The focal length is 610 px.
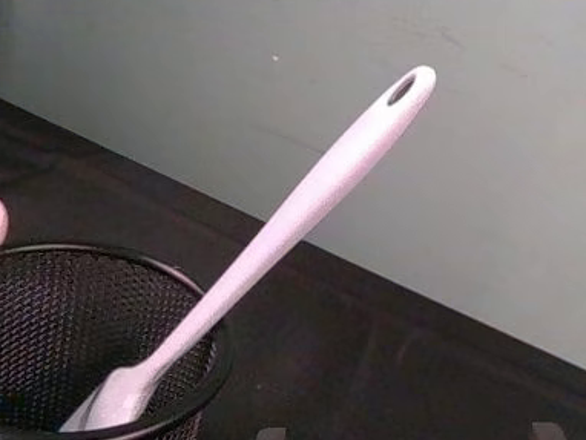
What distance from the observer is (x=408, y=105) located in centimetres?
16.6

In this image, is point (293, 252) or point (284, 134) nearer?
point (293, 252)

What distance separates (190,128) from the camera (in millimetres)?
829

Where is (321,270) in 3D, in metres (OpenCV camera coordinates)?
(0.020, 0.035, 0.416)

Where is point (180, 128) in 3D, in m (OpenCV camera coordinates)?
(-0.149, -0.124, 0.836)

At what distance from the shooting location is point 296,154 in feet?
2.56

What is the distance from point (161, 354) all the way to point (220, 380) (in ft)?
0.10

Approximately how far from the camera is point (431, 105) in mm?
684

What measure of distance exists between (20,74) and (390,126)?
0.87 m

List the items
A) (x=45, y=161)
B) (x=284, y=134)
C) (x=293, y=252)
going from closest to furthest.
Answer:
(x=293, y=252) → (x=45, y=161) → (x=284, y=134)

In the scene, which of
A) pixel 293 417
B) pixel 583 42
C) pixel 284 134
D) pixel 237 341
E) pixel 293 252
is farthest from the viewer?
pixel 284 134

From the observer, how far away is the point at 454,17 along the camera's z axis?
0.64 meters

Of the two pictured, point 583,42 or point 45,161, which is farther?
point 583,42

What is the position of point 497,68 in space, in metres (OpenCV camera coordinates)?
(0.224, -0.167, 0.639)

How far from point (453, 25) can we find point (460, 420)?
458mm

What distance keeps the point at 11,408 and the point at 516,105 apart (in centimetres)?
57.5

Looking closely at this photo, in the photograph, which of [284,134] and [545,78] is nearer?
[545,78]

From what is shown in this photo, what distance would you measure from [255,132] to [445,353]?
48.2 centimetres

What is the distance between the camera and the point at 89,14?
830 mm

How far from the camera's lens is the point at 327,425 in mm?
313

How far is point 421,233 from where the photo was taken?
74.7 centimetres

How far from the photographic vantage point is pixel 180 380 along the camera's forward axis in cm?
20.8

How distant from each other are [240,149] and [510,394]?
534mm
